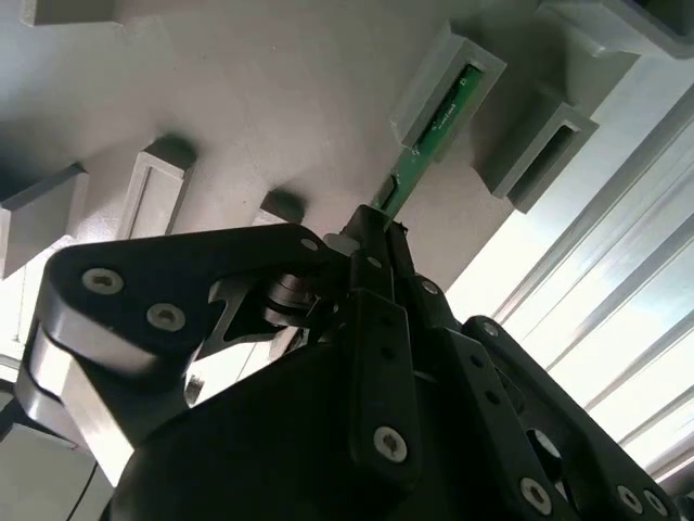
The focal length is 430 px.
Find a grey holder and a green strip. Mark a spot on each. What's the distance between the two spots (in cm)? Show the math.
Grey holder: pixel (538, 147), depth ≈ 13.6 cm
Green strip: pixel (413, 162), depth ≈ 14.4 cm
Offset in the image plane ≈ 3.9 cm
Depth offset = 14.4 − 13.6 = 0.8 cm
Total distance = √(offset in the image plane² + depth offset²) = √(3.9² + 0.8²) = 4.0 cm
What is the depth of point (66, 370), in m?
0.07
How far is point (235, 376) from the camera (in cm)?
24.0
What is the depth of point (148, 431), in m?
0.07
